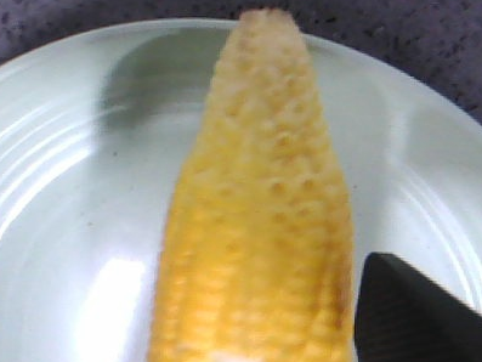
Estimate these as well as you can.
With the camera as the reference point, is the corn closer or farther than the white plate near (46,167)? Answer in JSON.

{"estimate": "closer"}

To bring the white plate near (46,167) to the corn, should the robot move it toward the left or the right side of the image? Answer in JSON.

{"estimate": "right"}

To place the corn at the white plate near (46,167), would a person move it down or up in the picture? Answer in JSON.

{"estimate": "up"}

